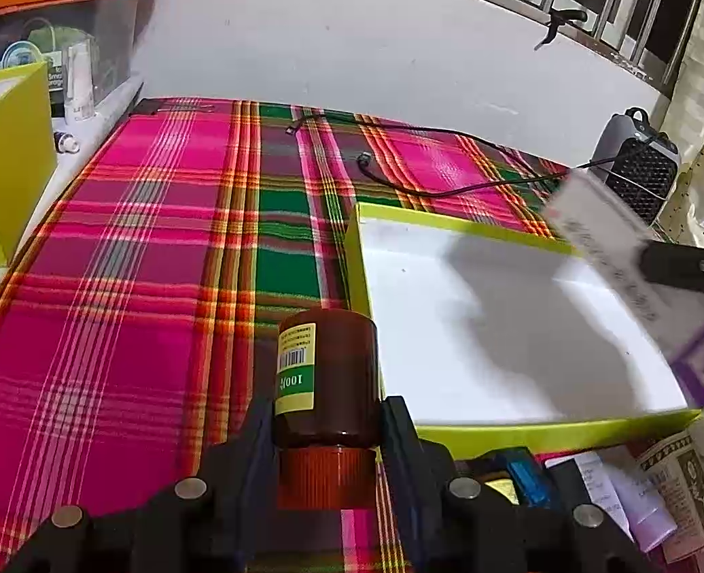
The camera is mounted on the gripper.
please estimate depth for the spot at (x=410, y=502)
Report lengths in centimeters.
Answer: 7.7 centimeters
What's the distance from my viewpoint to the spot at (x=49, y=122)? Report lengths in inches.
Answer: 10.1 inches
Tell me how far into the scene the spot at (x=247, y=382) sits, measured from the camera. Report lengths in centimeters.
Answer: 18.6 centimeters
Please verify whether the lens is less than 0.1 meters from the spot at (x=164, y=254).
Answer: nope
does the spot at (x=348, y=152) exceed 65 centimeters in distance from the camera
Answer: nope
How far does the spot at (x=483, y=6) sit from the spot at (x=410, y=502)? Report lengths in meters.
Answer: 0.730 meters
